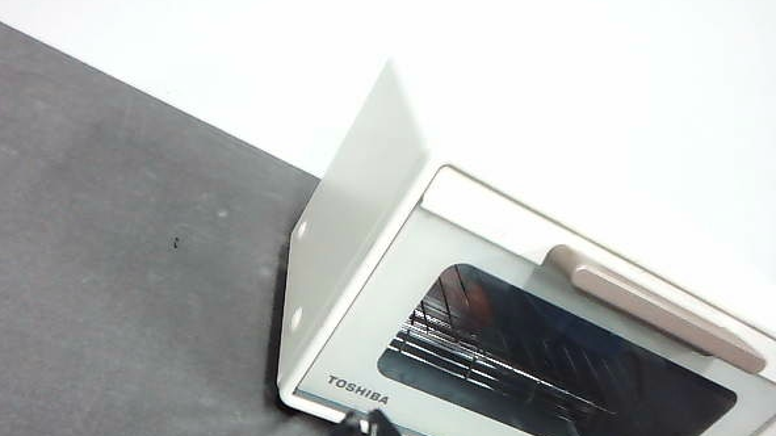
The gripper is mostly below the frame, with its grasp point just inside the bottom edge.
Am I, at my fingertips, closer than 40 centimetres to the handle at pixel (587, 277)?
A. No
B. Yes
B. Yes
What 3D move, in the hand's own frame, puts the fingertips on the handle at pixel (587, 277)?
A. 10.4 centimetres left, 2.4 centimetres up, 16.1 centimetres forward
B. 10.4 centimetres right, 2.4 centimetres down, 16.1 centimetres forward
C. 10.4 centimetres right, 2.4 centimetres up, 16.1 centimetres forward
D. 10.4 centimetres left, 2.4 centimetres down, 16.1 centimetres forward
B. 10.4 centimetres right, 2.4 centimetres down, 16.1 centimetres forward
